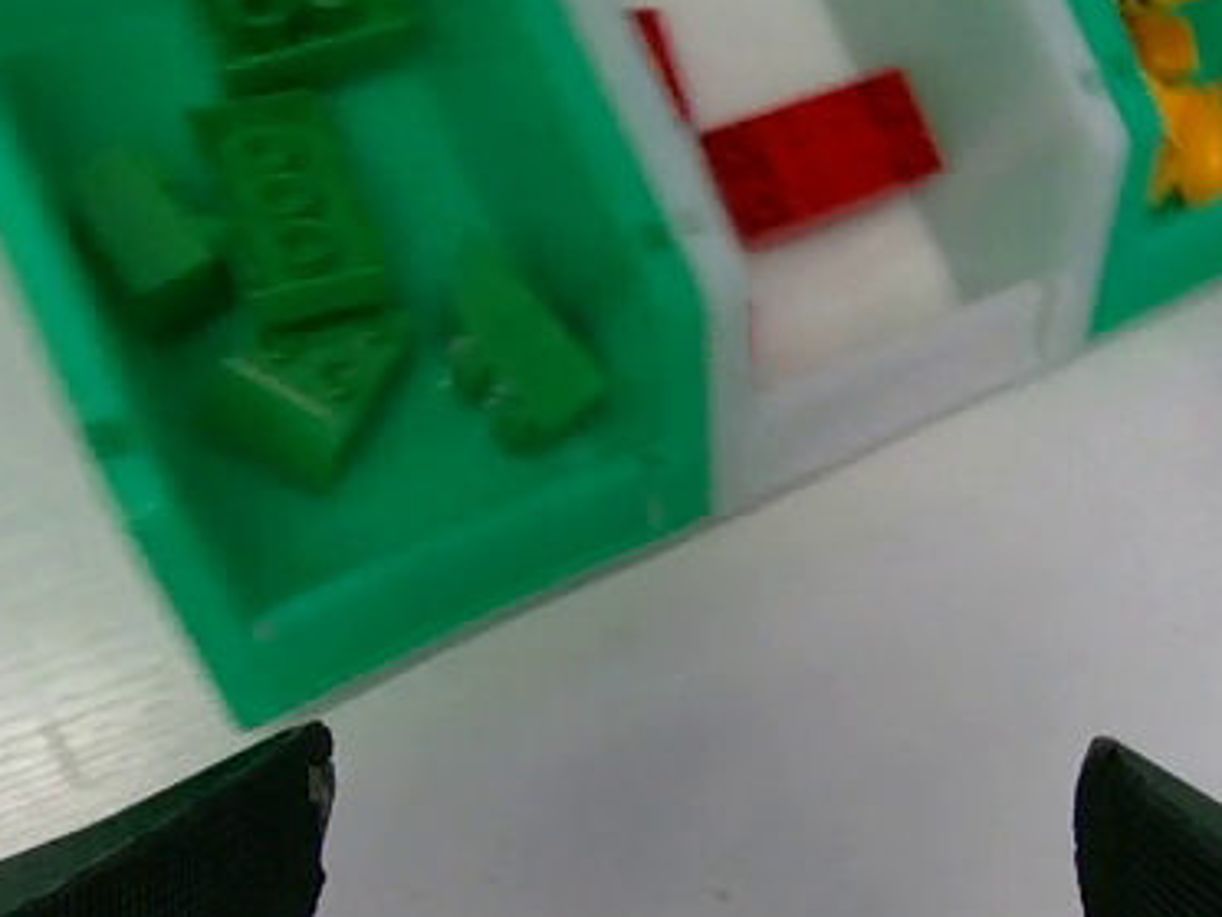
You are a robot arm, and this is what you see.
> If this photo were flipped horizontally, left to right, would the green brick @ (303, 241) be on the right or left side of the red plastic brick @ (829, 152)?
right
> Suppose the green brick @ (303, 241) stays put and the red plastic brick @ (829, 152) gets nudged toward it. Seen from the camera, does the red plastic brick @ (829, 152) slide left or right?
left
